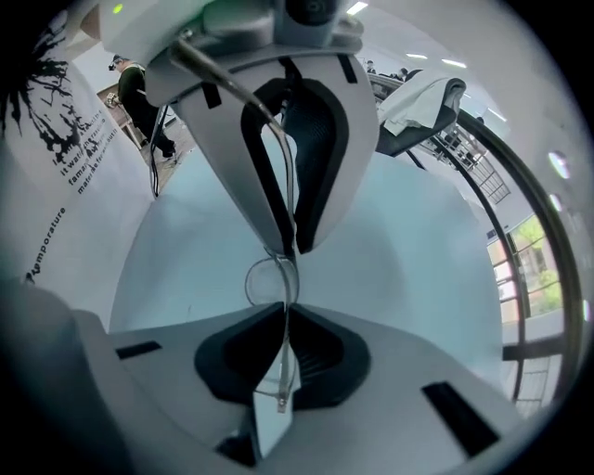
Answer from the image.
the spot at x=407, y=212 → the spot at x=381, y=147 length (inches):
19.5
nearer item, the spot at x=176, y=225 vs the spot at x=368, y=181:
spot at x=176, y=225
the spot at x=381, y=147 z-depth (inches):
19.3
